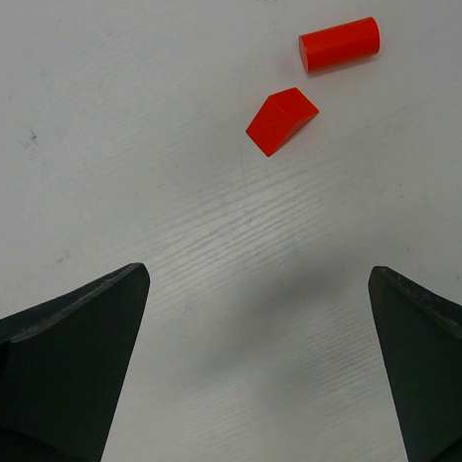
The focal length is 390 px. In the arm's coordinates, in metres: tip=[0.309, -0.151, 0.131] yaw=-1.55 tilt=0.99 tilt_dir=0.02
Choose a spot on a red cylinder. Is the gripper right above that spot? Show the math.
Red cylinder: pixel (343, 44)
Spot straight below the gripper: (265, 272)
Offset right in the picture ≈ 0.051 m
Offset up in the picture ≈ 0.147 m
Picture right, in the arm's axes = (cos(yaw), sin(yaw)) = (cos(-1.55), sin(-1.55)) = (0.021, -1.000)
Picture up, in the arm's axes = (-sin(yaw), cos(yaw)) = (1.000, 0.021)
Move = offset right · picture right + offset up · picture up = 0.051 · (0.021, -1.000) + 0.147 · (1.000, 0.021) = (0.148, -0.048) m
New position = tip + move = (0.309, -0.151) + (0.148, -0.048) = (0.457, -0.199) m
Distance to move = √(0.148² + (-0.048)²) = 0.156 m
Lined up (within 0.02 m)? 0.156 ≥ 0.02, so no
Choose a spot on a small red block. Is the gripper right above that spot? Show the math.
Small red block: pixel (286, 111)
Spot straight below the gripper: (265, 272)
Offset right in the picture ≈ 0.014 m
Offset up in the picture ≈ 0.102 m
Picture right, in the arm's axes = (cos(yaw), sin(yaw)) = (cos(-1.55), sin(-1.55)) = (0.021, -1.000)
Picture up, in the arm's axes = (-sin(yaw), cos(yaw)) = (1.000, 0.021)
Move = offset right · picture right + offset up · picture up = 0.014 · (0.021, -1.000) + 0.102 · (1.000, 0.021) = (0.102, -0.012) m
New position = tip + move = (0.309, -0.151) + (0.102, -0.012) = (0.411, -0.163) m
Distance to move = √(0.102² + (-0.012)²) = 0.103 m
Lined up (within 0.02 m)? 0.103 ≥ 0.02, so no
